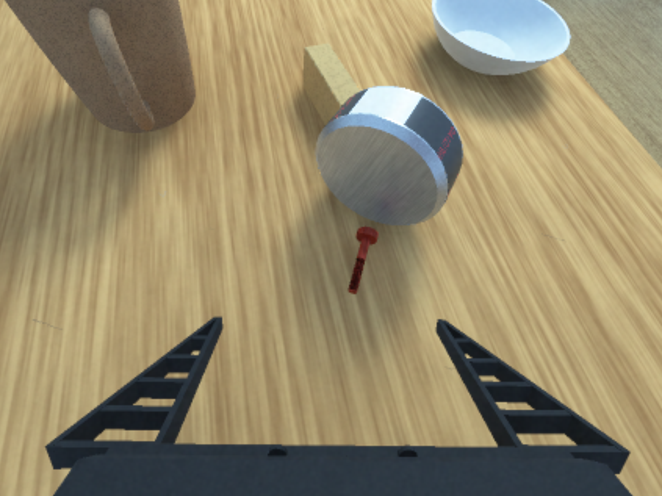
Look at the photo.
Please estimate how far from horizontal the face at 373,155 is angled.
90°.
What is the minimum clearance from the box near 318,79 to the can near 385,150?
0.9 in.
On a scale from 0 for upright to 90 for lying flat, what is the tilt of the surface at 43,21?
2°.
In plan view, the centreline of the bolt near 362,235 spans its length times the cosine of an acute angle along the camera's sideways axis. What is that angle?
74°.
